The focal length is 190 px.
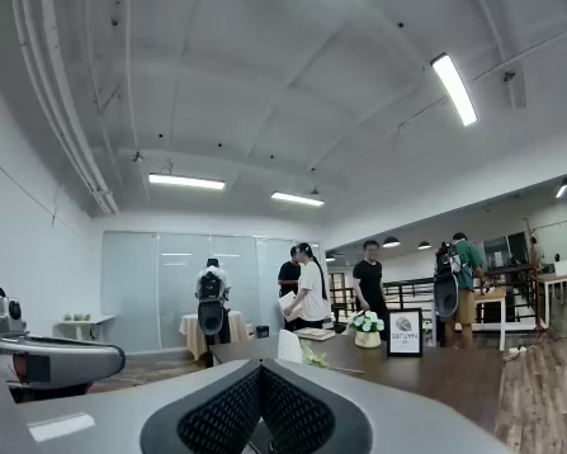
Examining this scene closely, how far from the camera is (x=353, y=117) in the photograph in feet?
10.309

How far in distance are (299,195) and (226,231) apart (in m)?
1.750

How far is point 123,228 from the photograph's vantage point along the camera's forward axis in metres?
2.984

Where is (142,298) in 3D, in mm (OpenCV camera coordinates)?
(-2547, 1222, 2760)

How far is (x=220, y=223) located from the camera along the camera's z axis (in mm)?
4110

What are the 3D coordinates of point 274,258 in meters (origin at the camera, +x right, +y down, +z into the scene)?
(-0.207, 0.740, 4.534)

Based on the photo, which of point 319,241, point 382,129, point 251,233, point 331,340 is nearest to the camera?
point 331,340

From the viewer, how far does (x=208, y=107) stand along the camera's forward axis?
8.527 feet

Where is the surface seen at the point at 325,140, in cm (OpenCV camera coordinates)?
(81.0, -167.5, 363.1)

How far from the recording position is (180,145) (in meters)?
3.096

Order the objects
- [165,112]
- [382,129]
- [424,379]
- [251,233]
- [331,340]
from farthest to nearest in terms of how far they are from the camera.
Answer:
[251,233]
[382,129]
[165,112]
[331,340]
[424,379]

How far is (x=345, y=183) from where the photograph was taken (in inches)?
194.73

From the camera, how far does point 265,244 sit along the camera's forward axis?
4.540m

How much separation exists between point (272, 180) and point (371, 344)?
4.002 m

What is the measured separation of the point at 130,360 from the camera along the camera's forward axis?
2.071 m

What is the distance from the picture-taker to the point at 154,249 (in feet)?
10.466

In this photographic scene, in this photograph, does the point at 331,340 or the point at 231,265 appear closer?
the point at 331,340

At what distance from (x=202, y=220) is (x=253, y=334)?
8.793ft

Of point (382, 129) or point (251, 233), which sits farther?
point (251, 233)

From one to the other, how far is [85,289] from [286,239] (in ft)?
14.445

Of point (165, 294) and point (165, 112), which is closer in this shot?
point (165, 112)

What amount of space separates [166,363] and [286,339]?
10.298 ft

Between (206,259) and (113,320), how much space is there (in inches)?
83.74
